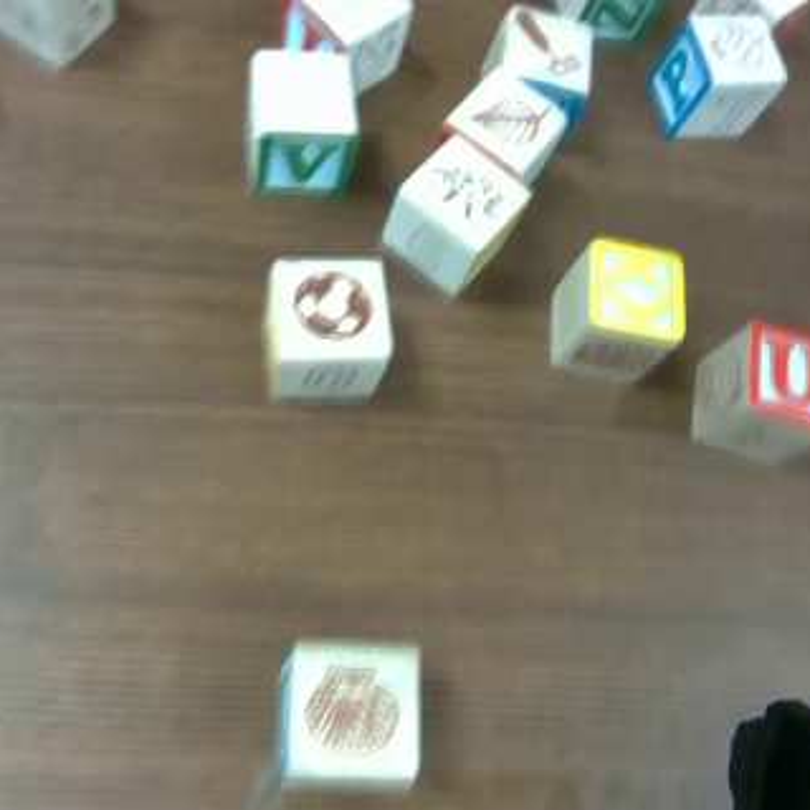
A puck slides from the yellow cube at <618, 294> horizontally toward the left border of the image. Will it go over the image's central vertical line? yes
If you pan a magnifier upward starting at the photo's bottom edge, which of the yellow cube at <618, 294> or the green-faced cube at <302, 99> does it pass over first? the yellow cube
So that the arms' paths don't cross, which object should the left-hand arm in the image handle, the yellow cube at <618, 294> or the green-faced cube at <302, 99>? the green-faced cube
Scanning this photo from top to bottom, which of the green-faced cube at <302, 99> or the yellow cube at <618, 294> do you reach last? the yellow cube
